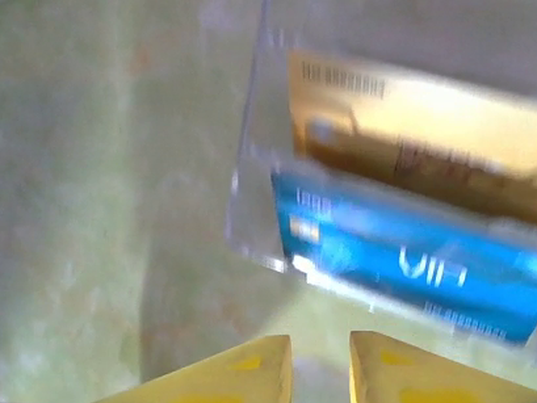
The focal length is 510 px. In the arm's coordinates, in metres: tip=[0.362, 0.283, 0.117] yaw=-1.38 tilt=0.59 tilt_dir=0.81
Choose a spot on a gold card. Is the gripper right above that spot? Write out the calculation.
Gold card: at (452, 138)
Spot straight below the gripper: (405, 279)
Gap right in the picture ~ 0.019 m
Gap up in the picture ~ 0.043 m
Picture right, in the arm's axes = (cos(yaw), sin(yaw)) = (cos(-1.38), sin(-1.38)) = (0.190, -0.982)
Picture up, in the arm's axes = (-sin(yaw), cos(yaw)) = (0.982, 0.190)
Move = gap right * picture right + gap up * picture up = 0.019 * (0.190, -0.982) + 0.043 * (0.982, 0.190) = (0.046, -0.010) m
Goal = tip + move = (0.362, 0.283) + (0.046, -0.010) = (0.408, 0.273) m
Length of the move = sqrt(0.046**2 + (-0.010)**2) = 0.047 m
Lined up (within 0.02 m)? 0.047 >= 0.02, so no
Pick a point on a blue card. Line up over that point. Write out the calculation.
Blue card: at (439, 268)
Spot straight below the gripper: (405, 279)
Gap right in the picture ~ 0.011 m
Gap up in the picture ~ 0.005 m
Picture right, in the arm's axes = (cos(yaw), sin(yaw)) = (cos(-1.38), sin(-1.38)) = (0.190, -0.982)
Picture up, in the arm's axes = (-sin(yaw), cos(yaw)) = (0.982, 0.190)
Move = gap right * picture right + gap up * picture up = 0.011 * (0.190, -0.982) + 0.005 * (0.982, 0.190) = (0.007, -0.010) m
Goal = tip + move = (0.362, 0.283) + (0.007, -0.010) = (0.369, 0.273) m
Length of the move = sqrt(0.007**2 + (-0.010)**2) = 0.012 m
Lined up before moving (within 0.02 m)? 0.012 < 0.02, so yes
